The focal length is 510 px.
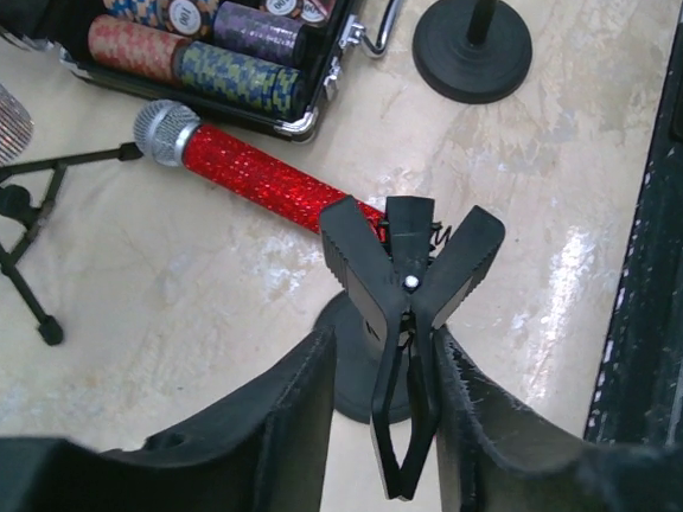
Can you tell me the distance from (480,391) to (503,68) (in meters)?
0.409

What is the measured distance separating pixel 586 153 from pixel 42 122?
0.467 meters

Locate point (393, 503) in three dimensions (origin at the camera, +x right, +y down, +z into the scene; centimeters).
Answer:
(3.9, 18.1, 36.9)

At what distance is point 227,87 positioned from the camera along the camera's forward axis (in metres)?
0.416

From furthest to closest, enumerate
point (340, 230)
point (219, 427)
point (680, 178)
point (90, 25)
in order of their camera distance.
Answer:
point (90, 25), point (680, 178), point (340, 230), point (219, 427)

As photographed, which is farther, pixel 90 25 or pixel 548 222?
pixel 90 25

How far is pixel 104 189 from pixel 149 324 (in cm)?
12.0

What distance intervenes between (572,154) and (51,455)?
0.461 meters

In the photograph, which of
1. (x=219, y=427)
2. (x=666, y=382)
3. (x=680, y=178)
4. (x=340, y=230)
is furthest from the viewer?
(x=680, y=178)

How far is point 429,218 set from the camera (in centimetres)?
14.0

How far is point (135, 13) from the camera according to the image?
44.0 cm

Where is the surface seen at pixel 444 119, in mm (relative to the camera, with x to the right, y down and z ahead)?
(92, -121, 443)

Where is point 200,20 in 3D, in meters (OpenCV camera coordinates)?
(-0.115, -0.195, 0.440)

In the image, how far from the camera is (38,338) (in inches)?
16.35

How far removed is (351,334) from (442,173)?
0.158 m

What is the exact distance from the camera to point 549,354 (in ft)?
1.272

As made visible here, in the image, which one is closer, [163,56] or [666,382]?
[666,382]

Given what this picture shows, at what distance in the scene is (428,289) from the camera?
126 mm

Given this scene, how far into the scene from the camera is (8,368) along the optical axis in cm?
41.1

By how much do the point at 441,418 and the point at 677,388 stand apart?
0.359 m

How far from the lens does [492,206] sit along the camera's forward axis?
0.421 metres

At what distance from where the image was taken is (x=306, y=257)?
0.419 meters
